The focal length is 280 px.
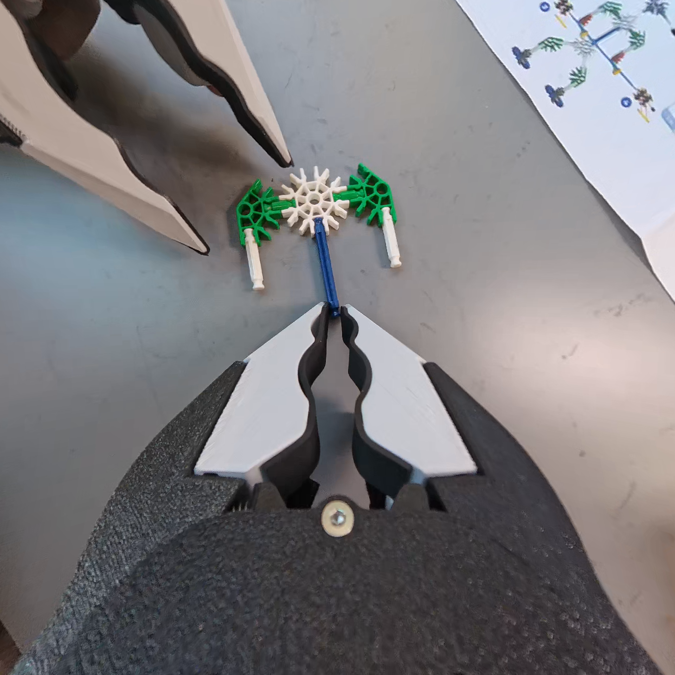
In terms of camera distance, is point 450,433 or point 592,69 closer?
point 450,433

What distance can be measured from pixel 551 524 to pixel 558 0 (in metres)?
0.289

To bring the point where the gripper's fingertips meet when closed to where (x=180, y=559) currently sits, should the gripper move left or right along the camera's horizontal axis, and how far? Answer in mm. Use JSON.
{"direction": "left", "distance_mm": 26}

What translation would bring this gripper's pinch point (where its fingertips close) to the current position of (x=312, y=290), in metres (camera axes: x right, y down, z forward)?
(-0.014, -0.012, 0.004)

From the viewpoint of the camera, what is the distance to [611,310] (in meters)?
0.162

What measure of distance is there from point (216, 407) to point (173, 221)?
0.297 feet

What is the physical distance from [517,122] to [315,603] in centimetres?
23.7

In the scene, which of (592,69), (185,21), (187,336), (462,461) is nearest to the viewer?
(462,461)

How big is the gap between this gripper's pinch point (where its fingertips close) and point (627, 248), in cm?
17.4

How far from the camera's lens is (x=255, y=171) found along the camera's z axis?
16.0 centimetres

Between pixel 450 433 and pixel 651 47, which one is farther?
pixel 651 47

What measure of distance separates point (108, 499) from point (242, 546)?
0.145m

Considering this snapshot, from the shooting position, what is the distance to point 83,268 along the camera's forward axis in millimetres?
151

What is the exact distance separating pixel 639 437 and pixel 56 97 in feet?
0.980

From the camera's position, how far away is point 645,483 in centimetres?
15.5

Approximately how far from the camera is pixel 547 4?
0.175m

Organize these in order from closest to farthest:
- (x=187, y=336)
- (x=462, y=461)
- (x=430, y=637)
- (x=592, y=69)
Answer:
(x=430, y=637) < (x=462, y=461) < (x=187, y=336) < (x=592, y=69)

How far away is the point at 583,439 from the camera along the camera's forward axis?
6.13 inches

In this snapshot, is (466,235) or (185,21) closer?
(185,21)

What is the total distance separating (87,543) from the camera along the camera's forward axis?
141mm

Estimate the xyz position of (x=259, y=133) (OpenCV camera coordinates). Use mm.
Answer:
(-36, -94, 131)

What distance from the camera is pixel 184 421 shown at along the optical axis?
75 millimetres

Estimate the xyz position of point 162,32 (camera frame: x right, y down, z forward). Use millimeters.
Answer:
(-72, -125, 116)

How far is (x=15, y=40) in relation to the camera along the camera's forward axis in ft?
0.277

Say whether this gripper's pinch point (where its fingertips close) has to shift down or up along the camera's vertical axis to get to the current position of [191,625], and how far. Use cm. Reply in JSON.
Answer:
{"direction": "down", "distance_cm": 5.5}

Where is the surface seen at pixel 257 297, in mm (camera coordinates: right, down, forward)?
(-43, -22, 155)

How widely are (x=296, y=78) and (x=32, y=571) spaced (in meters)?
0.294
